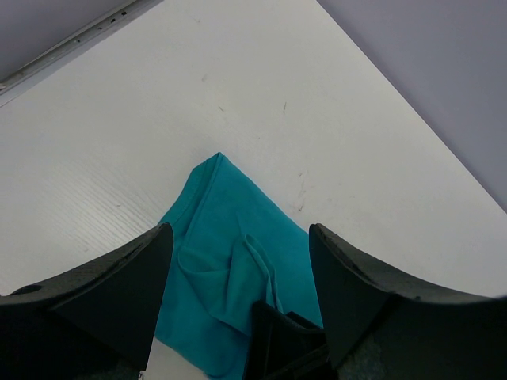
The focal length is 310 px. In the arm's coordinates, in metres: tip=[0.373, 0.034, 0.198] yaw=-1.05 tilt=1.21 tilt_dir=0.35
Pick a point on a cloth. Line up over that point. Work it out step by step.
Cloth: at (240, 253)
Going straight down, the gripper lands at: (172, 256)
Error right in the image ≈ 0.063 m
Error up in the image ≈ 0.004 m
Image right, in the arm's axes = (cos(yaw), sin(yaw)) = (cos(-1.05), sin(-1.05)) = (0.498, -0.867)
Image up, in the arm's axes = (-sin(yaw), cos(yaw)) = (0.867, 0.498)
Move = error right × image right + error up × image up = 0.063 × (0.498, -0.867) + 0.004 × (0.867, 0.498) = (0.035, -0.053) m
Target = tip + move = (0.373, 0.034) + (0.035, -0.053) = (0.408, -0.019) m
Length of the move = √(0.035² + (-0.053)²) = 0.064 m
Lined up already (within 0.02 m)? 0.064 ≥ 0.02, so no
